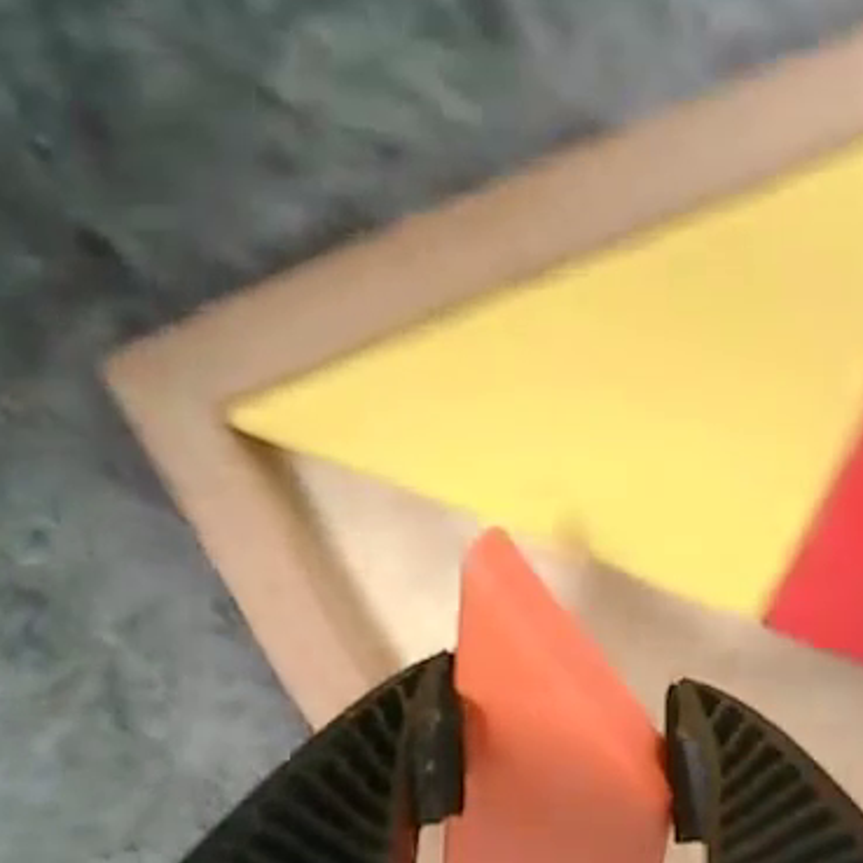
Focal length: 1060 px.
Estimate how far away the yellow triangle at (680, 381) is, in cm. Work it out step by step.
Actual size ≈ 5.1 cm
Endpoints: (623, 244), (769, 593)
Apparent size = sqrt((769 - 623)^2 + (593 - 244)^2) = 378 px
Distance from the camera = focal length * actual size / apparent size = 1060 * 5.1 / 378 = 14.3 cm
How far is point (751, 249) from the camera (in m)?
0.127
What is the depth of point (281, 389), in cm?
12.8
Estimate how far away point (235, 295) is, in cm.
12.8
